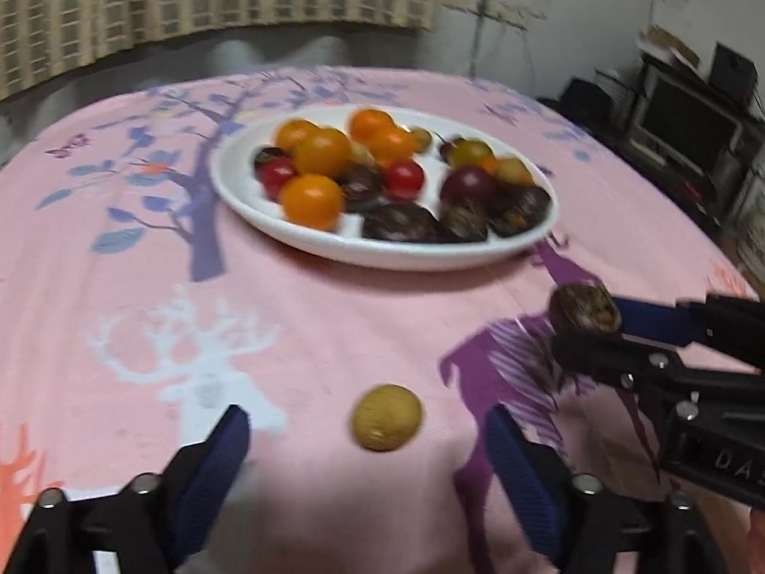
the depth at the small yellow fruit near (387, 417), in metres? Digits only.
0.129
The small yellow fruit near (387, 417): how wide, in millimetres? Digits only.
28
